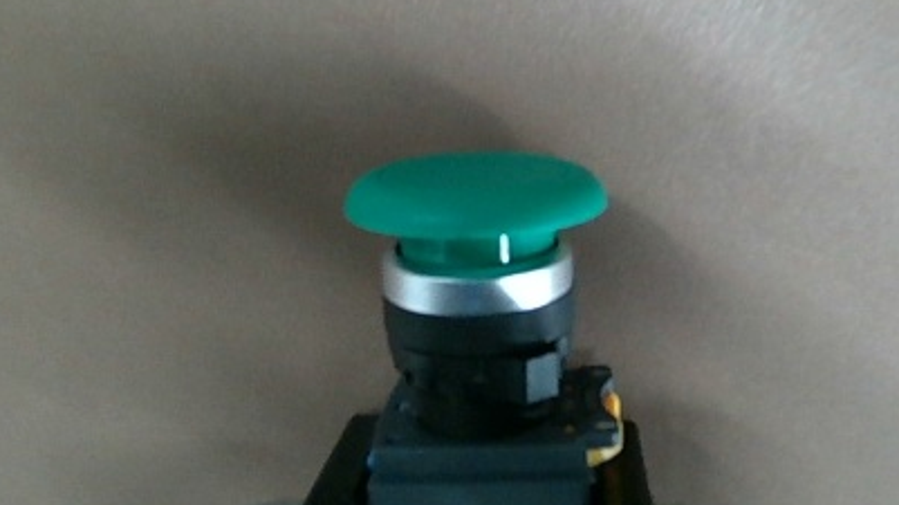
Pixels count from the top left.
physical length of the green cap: 38 mm
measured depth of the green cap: 122 mm
